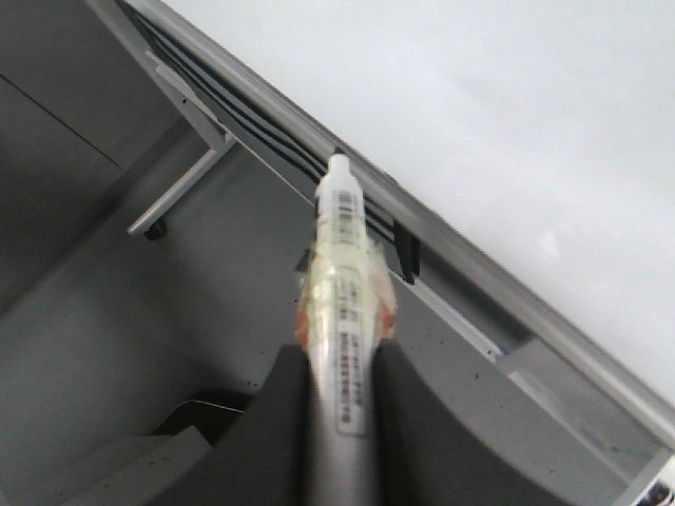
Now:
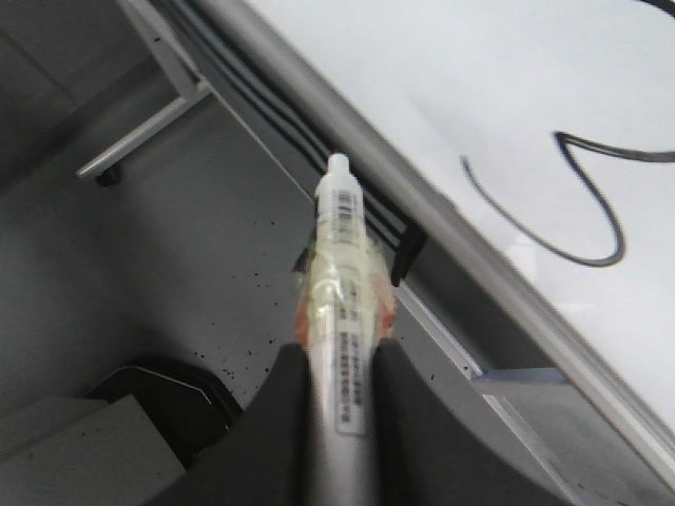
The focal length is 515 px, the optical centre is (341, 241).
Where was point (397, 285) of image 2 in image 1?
[415, 286]
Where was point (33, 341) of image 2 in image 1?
[102, 388]
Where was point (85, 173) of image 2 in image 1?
[135, 230]
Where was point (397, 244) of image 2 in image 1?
[400, 243]
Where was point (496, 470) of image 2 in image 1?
on the gripper
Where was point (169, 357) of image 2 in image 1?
[225, 390]
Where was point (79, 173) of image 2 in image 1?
[130, 230]
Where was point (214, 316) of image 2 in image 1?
[262, 347]
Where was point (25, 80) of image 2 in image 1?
[76, 154]
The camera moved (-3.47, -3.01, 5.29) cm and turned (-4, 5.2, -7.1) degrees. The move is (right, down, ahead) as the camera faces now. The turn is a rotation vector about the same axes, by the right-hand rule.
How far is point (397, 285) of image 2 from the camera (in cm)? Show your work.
Same point in image 1: (415, 286)
Lens distortion: small
Corrected for the turn = (415, 286) rotated by (4, -5.2, 7.1) degrees = (364, 256)
Parallax in x = 364 - 397 = -33 px
Pixels from centre = 364 - 341 = 23 px
Depth = (focal length * move right - pixels from centre * move ahead) / parallax = (515 * (-3.47) - 23 * 5.29) / (-33) = (-1787.05 - 121.67) / (-33) = -1908.72 / (-33) = 57.8 cm
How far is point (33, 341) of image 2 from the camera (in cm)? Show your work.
Same point in image 1: (102, 388)
Lens distortion: small
Corrected for the turn = (102, 388) rotated by (4, -5.2, 7.1) degrees = (32, 322)
Parallax in y = 322 - 341 = -19 px
Pixels from centre = 322 - 241 = 81 px
Depth = (focal length * move down - pixels from centre * move ahead) / parallax = (515 * (-3.01) - 81 * 5.29) / (-19) = (-1550.15 - 428.49) / (-19) = -1978.64 / (-19) = 104.1 cm
